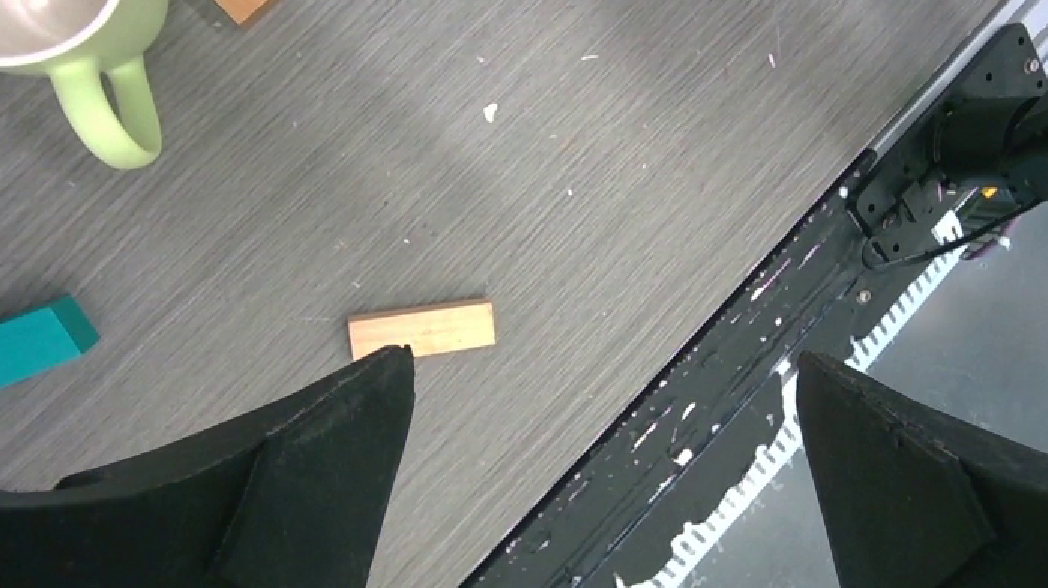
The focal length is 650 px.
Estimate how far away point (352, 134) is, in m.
0.327
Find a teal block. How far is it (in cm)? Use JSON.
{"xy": [45, 336], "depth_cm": 27.3}
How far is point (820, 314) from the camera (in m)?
0.465
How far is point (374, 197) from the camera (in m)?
0.336
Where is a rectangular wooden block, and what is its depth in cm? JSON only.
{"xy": [443, 327], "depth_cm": 35.0}
